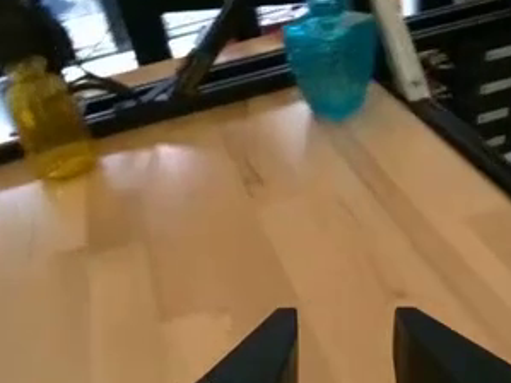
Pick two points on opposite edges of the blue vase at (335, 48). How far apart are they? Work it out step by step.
Physical span ≈ 8.6 cm
Opposite edges: (286, 48), (375, 48)
Span in pixels = 375 - 286 = 89 px
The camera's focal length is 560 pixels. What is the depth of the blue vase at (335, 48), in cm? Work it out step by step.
Depth = focal length · physical span / span in pixels = 560 · 8.6 / 89 = 54.1 cm
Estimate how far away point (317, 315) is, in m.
0.364
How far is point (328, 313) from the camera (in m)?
0.364
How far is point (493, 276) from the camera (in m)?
0.372
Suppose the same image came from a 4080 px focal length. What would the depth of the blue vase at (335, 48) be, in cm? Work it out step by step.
Depth = focal length · physical span / span in pixels = 4080 · 8.6 / 89 = 394.2 cm
